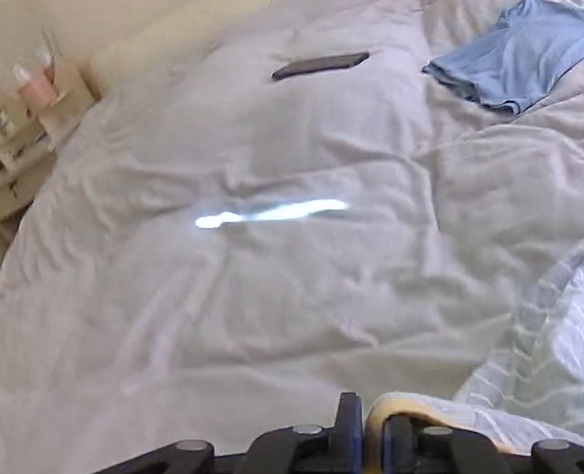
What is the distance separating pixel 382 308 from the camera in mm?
457

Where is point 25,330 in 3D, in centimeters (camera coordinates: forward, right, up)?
(84.2, -47.1, -15.0)

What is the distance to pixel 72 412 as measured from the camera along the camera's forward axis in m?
0.580

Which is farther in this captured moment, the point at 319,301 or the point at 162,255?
the point at 162,255

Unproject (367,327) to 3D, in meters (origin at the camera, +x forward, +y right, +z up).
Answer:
(0.450, 0.064, -0.077)

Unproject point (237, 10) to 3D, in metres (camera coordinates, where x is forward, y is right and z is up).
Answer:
(1.416, -0.170, 0.638)

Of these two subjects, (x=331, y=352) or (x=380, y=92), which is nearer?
(x=331, y=352)

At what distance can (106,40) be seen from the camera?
170.0 cm

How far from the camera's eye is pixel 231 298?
57.9cm

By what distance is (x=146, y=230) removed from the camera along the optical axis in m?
0.811

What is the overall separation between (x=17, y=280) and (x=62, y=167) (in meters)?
0.341

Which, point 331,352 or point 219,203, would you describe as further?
point 219,203

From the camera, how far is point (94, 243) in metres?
0.915

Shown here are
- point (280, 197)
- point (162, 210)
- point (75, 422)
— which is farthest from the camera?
point (162, 210)

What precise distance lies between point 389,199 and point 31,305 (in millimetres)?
693

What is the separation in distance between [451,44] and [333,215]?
40.5 cm

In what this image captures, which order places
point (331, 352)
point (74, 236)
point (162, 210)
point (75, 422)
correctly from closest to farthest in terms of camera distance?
point (331, 352), point (75, 422), point (162, 210), point (74, 236)

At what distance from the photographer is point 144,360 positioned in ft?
1.905

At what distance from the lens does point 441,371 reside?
0.368 m

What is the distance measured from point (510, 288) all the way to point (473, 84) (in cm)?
37.8

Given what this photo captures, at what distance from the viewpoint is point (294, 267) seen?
21.98 inches

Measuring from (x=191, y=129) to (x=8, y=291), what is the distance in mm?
567

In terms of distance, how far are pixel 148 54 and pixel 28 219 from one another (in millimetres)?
671
